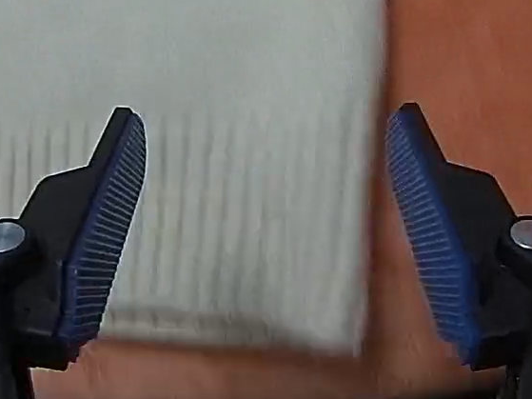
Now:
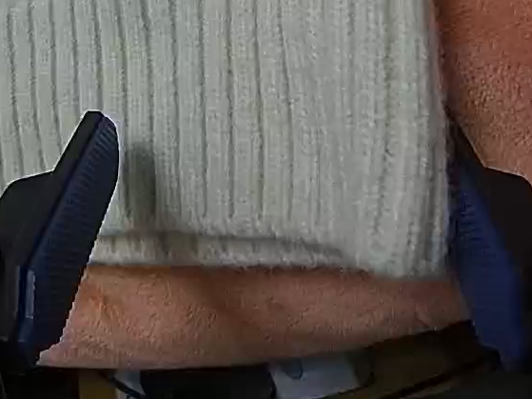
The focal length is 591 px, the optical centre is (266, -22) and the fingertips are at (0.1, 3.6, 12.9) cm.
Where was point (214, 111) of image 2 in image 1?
[209, 231]
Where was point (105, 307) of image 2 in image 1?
[90, 370]
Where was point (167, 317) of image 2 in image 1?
[141, 382]
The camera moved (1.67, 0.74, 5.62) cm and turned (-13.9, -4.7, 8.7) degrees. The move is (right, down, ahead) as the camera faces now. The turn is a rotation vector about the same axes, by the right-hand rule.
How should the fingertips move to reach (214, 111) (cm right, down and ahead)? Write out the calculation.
Match in image 1: (209, 231)
Lens distortion: significant, but it mostly cancels in the depth
Corrected for the turn = (209, 231) rotated by (13.9, 4.7, -8.7) degrees = (286, 76)
Shift in x = 286 - 214 = 72 px
Pixels from centre = 286 - 266 = 20 px
Depth = (focal length * move right - pixels from centre * move ahead) / shift = (591 * 1.67 - 20 * 5.62) / 72 = (986.97 - 112.4) / 72 = 874.57 / 72 = 12.1 cm
Right of the camera = (x - centre x) * depth / focal length = (214 - 266) * 12.1 / 591 = -1.1 cm
Down from the camera = (y - centre y) * depth / focal length = (111 - (-22)) * 12.1 / 591 = 2.7 cm
Offset = (right, down, depth) - fingertips = (-1.1, 2.7, 12.1) - (0.1, 3.6, 12.9) = (-1.2, -0.9, -0.8) cm
Between the fingers? yes
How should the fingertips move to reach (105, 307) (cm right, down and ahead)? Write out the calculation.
Match in image 1: (90, 370)
Lens distortion: too large to triangulate
Depth ~ 14.3 cm
Right of the camera ~ -4.5 cm
Down from the camera ~ 9.2 cm
Offset = (right, down, depth) - fingertips = (-4.5, 9.2, 14.3) - (0.1, 3.6, 12.9) = (-4.6, 5.6, 1.4) cm
Between the fingers? no
